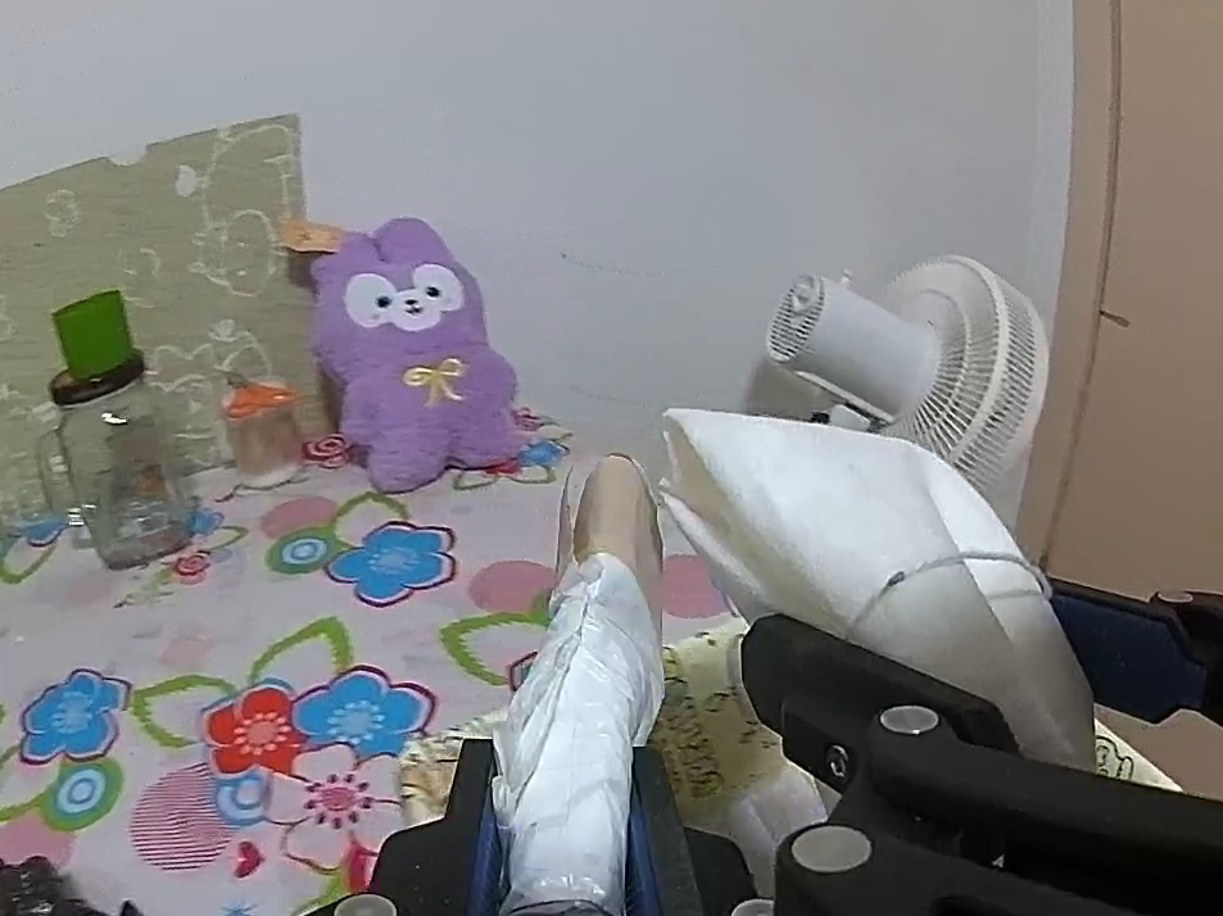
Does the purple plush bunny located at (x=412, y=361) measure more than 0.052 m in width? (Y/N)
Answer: Y
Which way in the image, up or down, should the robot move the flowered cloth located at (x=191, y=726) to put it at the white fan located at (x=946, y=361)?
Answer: up
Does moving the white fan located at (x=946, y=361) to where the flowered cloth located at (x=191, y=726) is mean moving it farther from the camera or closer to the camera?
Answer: closer
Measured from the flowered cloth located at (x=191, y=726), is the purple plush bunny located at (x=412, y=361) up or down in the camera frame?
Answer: up
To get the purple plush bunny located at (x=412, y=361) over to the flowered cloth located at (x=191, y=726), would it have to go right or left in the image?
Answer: left
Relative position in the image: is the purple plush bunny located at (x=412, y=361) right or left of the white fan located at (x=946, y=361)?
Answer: left
